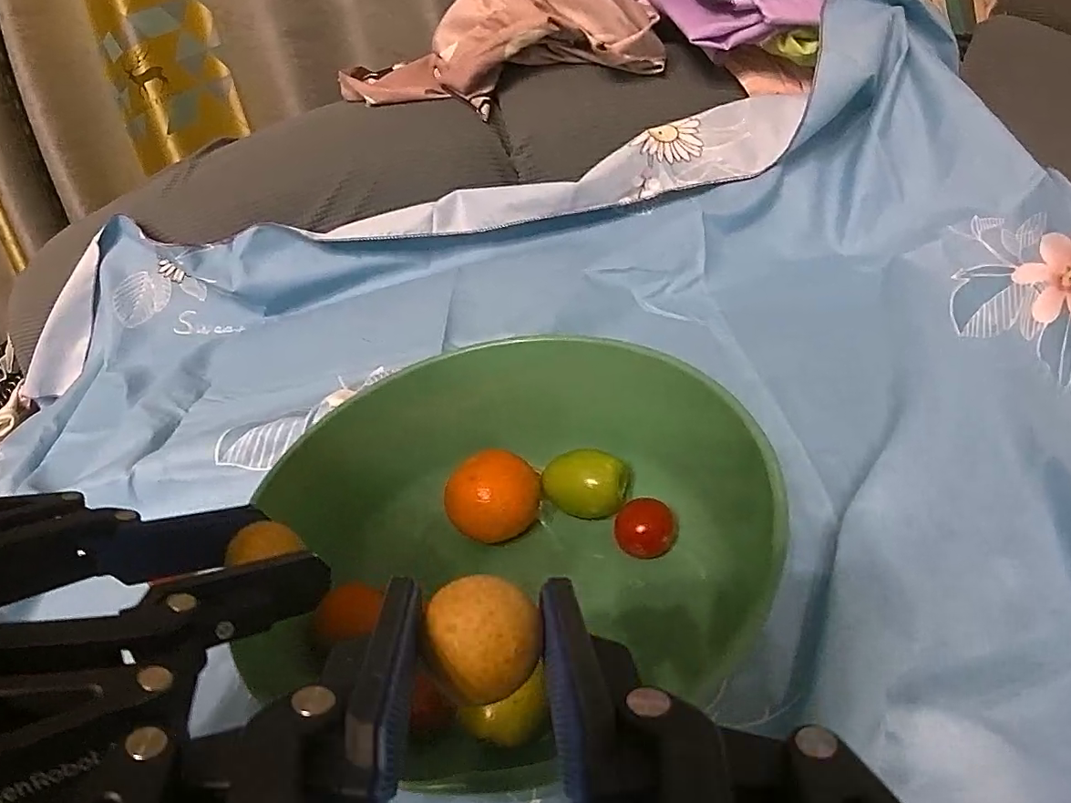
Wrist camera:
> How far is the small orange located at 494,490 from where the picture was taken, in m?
~0.254 m
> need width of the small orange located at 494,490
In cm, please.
~4.5 cm
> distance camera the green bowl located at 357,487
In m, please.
~0.272 m
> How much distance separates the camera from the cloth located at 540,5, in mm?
~432 mm
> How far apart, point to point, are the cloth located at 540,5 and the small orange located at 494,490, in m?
~0.510 m
